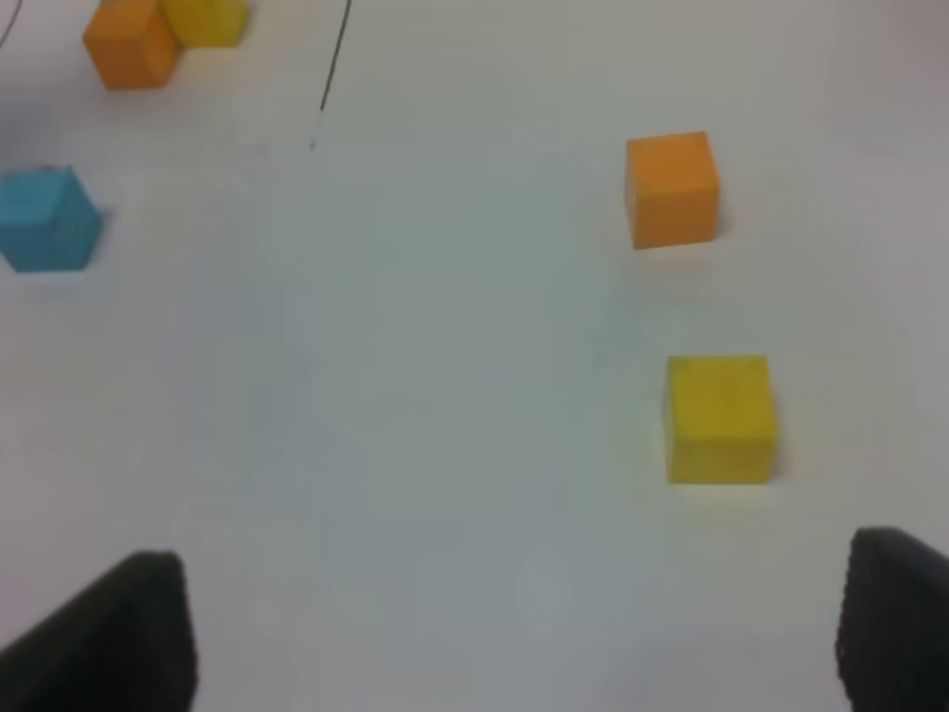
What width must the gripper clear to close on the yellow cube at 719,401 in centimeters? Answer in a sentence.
That'd be about 4.0 centimeters.
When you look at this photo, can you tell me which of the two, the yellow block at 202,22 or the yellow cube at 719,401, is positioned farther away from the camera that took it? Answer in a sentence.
The yellow block, it's more distant.
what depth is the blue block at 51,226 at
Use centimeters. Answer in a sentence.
The depth is 43.1 centimeters.
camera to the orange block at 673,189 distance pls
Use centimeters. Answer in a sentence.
It's 41.9 centimeters away.
